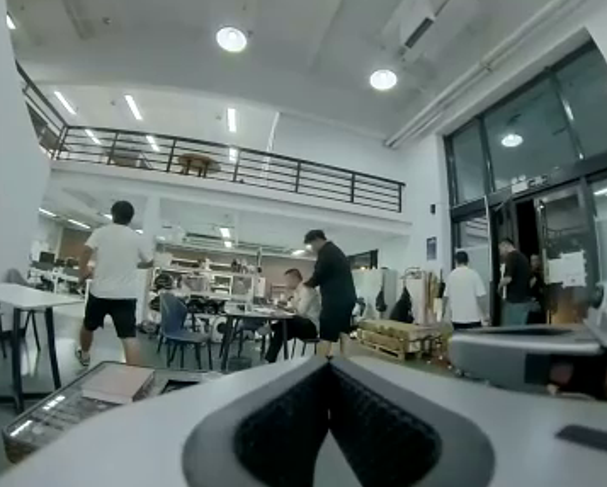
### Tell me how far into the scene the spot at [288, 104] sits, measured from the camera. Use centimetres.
Depth: 514.7 cm.

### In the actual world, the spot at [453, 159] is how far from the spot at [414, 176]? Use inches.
approx 37.9 in

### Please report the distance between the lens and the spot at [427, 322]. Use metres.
That's 4.311 m.

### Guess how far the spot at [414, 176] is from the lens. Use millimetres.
Close to 5432 mm.

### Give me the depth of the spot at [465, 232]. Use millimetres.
Looks like 4362 mm.

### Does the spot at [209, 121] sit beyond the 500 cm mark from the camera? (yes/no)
Yes.

